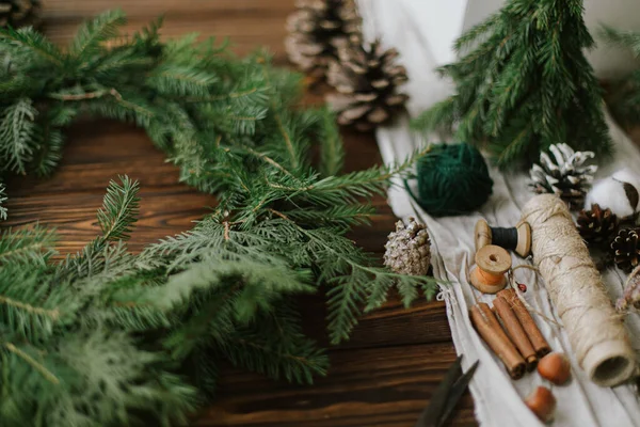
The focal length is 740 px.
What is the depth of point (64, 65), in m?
0.620
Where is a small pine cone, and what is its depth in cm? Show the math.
Position in the image: (366, 85)
Edge pixels: (364, 130), (369, 44)
Size in the image = sqrt((369 - 364)^2 + (130 - 44)^2) = 86 px
Physical size ≈ 7.7 cm
Distance = focal length * physical size / size in the image = 740 * 7.7 / 86 = 66.3 cm
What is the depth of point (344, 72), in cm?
65.4
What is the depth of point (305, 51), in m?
0.729
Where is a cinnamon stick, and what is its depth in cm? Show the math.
Position in the image: (497, 338)
Edge pixels: (474, 305), (522, 376)
Size in the image = sqrt((522 - 474)^2 + (376 - 305)^2) = 86 px
Physical size ≈ 5.7 cm
Distance = focal length * physical size / size in the image = 740 * 5.7 / 86 = 49.0 cm
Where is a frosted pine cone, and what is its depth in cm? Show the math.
Position in the image: (563, 174)
Edge pixels: (532, 167), (592, 182)
Size in the image = sqrt((592 - 532)^2 + (182 - 167)^2) = 62 px
Physical size ≈ 4.7 cm
Distance = focal length * physical size / size in the image = 740 * 4.7 / 62 = 56.1 cm
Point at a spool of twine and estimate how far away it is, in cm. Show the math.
Position in the image: (578, 293)
Edge pixels: (536, 196), (619, 382)
Size in the image = sqrt((619 - 536)^2 + (382 - 196)^2) = 204 px
Physical size ≈ 13.6 cm
Distance = focal length * physical size / size in the image = 740 * 13.6 / 204 = 49.3 cm
